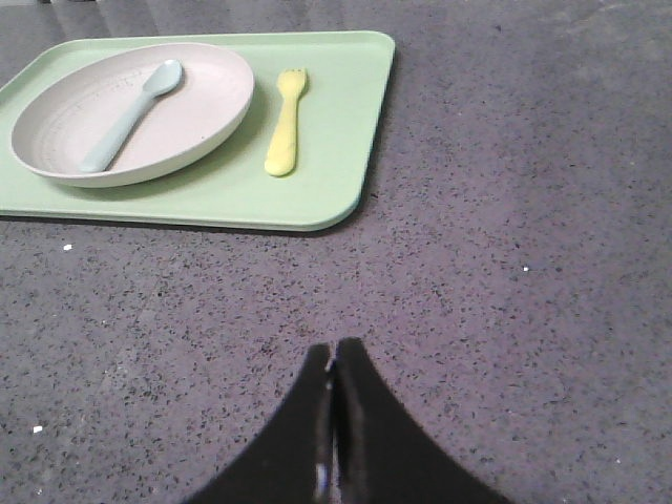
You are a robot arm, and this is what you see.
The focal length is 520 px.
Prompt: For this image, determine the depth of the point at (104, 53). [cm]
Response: The point at (104, 53) sits about 55.5 cm away.

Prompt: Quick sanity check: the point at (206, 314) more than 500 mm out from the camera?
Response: Nope

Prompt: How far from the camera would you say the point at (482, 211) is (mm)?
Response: Close to 331 mm.

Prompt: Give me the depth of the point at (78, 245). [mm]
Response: 353 mm, roughly.

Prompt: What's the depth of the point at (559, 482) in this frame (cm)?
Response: Estimated at 21.7 cm.

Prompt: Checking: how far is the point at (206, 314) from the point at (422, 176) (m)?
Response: Estimated: 0.173 m.

